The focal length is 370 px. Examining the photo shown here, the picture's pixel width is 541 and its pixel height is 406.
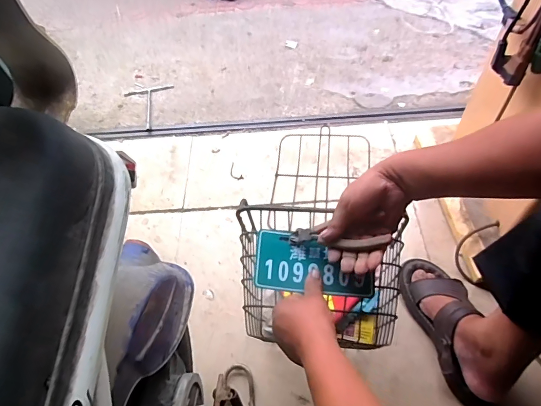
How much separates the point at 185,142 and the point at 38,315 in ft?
3.222

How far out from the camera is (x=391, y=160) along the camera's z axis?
49.6 centimetres

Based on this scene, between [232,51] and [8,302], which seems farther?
[232,51]

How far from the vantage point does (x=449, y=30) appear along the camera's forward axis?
61.95 inches

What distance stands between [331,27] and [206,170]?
98.8 centimetres

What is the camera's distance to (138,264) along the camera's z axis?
475mm

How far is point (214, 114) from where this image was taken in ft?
4.030

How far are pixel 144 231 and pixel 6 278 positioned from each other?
2.612 feet

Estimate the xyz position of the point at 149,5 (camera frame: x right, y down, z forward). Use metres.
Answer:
(-0.678, -1.107, 2.073)

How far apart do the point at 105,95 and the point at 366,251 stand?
1.271 m

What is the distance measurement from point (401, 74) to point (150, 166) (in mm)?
928

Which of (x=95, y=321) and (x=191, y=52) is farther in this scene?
(x=191, y=52)

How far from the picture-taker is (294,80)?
53.51 inches

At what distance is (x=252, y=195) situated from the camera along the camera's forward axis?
977mm

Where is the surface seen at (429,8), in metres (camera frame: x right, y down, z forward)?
(0.747, -0.914, 1.732)

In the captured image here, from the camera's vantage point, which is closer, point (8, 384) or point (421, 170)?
point (8, 384)

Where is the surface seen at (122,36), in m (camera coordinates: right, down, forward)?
(-0.720, -0.808, 1.796)

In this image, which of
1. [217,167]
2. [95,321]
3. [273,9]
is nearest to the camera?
[95,321]

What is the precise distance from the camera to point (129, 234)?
0.971 metres

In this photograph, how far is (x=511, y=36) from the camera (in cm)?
65.4

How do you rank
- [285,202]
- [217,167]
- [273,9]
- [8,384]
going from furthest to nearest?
[273,9] > [217,167] > [285,202] > [8,384]

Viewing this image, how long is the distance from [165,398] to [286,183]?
637 millimetres

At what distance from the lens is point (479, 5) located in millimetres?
1747
